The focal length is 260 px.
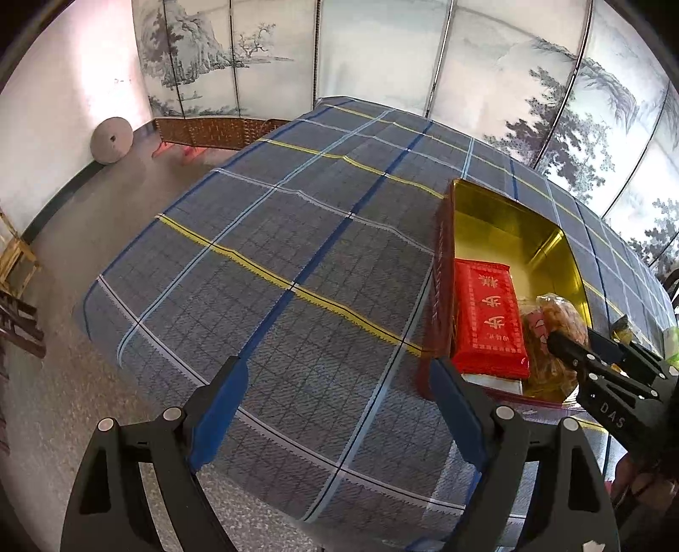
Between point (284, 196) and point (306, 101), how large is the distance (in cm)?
101.4

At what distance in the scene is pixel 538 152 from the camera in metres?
0.695

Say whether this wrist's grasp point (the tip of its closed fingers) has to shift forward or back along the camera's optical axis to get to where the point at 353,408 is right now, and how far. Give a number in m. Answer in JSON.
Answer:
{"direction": "forward", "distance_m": 0.040}

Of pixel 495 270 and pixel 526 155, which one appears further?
pixel 526 155

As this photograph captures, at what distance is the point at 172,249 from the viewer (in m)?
0.236

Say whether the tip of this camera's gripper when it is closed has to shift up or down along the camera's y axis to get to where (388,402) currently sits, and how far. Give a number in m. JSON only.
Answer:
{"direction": "down", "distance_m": 0.047}

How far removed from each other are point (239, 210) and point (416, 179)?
0.238 m

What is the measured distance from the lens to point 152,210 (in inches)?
47.22

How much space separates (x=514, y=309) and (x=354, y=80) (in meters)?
1.094

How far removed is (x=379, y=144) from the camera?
1.271 feet

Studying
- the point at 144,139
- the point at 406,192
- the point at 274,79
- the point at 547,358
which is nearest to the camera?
the point at 547,358

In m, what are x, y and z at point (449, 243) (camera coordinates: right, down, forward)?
(0.093, -0.038, 0.205)

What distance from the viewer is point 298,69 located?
0.833 meters

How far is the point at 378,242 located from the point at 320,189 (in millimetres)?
106

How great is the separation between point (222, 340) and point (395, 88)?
1093mm

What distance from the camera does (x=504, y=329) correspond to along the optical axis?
157 mm

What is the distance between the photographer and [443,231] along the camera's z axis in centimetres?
23.6

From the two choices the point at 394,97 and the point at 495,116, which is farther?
the point at 394,97

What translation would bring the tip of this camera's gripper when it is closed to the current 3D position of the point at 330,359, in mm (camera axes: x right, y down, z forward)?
(-6, 17, 59)

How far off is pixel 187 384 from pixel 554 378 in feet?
0.989

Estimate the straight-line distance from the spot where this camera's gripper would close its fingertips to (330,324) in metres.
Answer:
0.075

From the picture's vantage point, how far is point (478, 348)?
150 millimetres

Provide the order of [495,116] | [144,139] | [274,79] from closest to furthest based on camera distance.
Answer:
[495,116] → [274,79] → [144,139]

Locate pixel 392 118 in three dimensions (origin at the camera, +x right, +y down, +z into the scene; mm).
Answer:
(118, -371, 475)

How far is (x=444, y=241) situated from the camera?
0.728ft

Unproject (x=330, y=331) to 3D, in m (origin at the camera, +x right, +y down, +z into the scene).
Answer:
(-0.006, 0.033, 0.202)
